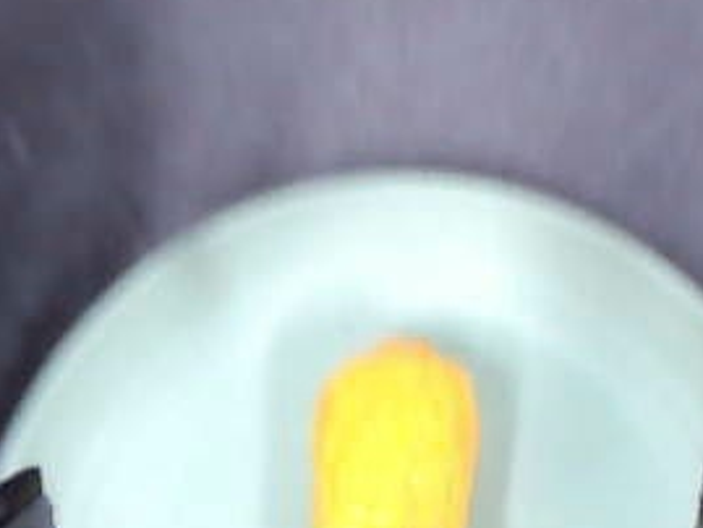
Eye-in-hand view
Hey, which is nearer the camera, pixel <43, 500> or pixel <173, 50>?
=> pixel <43, 500>
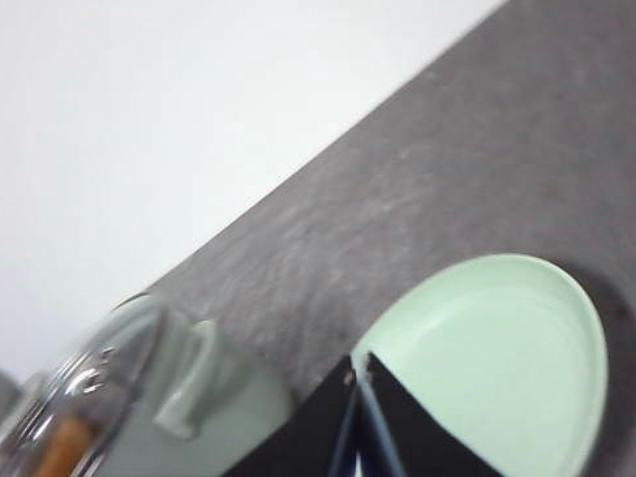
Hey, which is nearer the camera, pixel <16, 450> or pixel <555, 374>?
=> pixel <555, 374>
